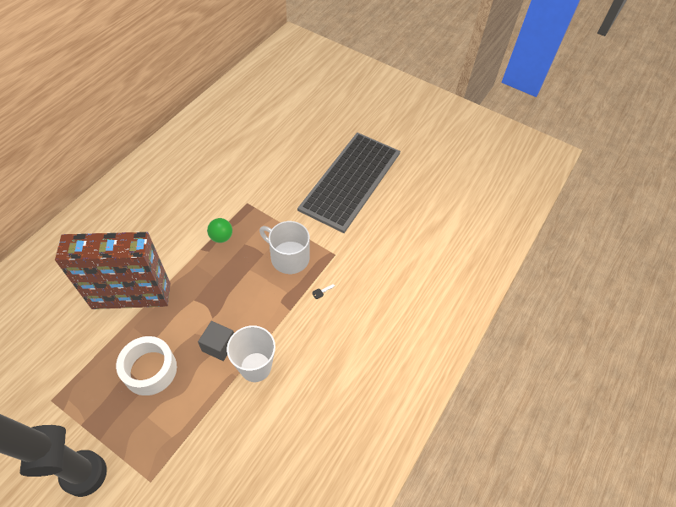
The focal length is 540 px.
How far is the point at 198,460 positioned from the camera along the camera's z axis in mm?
986

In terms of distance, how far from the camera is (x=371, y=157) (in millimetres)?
1391

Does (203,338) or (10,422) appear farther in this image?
(203,338)

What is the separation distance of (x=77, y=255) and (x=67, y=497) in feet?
1.394

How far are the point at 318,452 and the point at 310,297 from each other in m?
0.328

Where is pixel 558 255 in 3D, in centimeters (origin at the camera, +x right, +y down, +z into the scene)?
(85.8, 0.8, 209.4)

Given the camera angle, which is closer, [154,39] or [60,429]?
[60,429]

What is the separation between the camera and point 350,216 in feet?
4.218

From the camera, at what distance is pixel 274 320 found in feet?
3.752

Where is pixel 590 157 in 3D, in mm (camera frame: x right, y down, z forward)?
(1117, -425, 2387)

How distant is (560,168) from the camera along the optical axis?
141.8 cm

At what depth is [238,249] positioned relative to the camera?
1237 mm

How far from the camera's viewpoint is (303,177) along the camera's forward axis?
1364 millimetres

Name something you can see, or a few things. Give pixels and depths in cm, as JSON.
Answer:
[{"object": "mug", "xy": [288, 243], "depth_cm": 124.7}, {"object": "cup", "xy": [252, 352], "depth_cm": 109.4}, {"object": "block", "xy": [215, 340], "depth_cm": 105.9}]

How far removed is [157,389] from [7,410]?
0.927 feet

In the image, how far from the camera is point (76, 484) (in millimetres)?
923

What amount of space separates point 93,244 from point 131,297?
0.155 m

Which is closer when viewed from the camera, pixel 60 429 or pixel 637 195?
pixel 60 429
